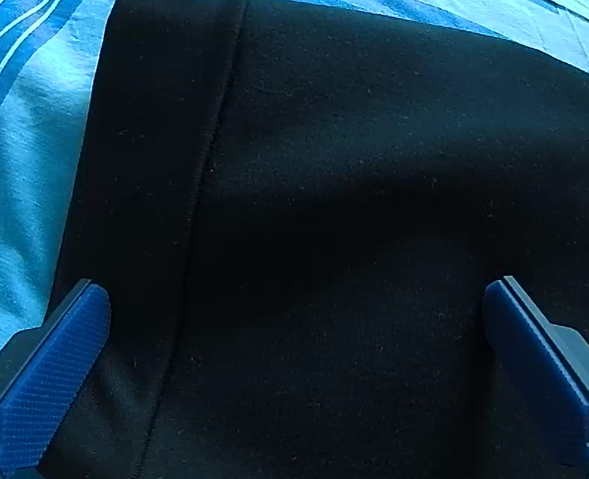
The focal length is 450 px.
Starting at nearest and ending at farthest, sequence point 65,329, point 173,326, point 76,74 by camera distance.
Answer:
point 65,329 → point 173,326 → point 76,74

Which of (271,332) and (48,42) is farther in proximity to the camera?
(48,42)

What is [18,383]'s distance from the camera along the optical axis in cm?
7.0

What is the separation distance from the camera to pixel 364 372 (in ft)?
0.360

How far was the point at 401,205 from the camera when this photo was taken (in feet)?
0.389

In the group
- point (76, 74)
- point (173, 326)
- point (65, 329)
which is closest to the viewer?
point (65, 329)

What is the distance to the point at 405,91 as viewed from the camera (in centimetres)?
12.8

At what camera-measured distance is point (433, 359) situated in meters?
0.112

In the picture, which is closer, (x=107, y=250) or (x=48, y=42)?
(x=107, y=250)

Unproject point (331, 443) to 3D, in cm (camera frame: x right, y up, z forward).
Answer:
(0.9, -5.1, 10.5)

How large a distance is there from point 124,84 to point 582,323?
15.8 centimetres

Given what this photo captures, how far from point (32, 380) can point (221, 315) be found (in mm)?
51

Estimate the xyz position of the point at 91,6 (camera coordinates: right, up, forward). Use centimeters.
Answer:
(-7.9, 8.6, 14.3)

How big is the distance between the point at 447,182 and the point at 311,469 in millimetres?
84

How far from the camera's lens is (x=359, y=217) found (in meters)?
0.117

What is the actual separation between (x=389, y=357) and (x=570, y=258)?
6.7 cm

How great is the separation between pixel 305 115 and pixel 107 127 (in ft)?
0.184

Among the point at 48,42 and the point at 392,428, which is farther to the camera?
the point at 48,42

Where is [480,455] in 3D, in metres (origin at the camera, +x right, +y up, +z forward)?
(0.049, -0.061, 0.107)

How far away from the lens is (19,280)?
0.365ft

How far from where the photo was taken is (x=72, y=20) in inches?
5.47

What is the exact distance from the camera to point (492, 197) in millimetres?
122

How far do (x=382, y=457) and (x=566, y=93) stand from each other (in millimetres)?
138
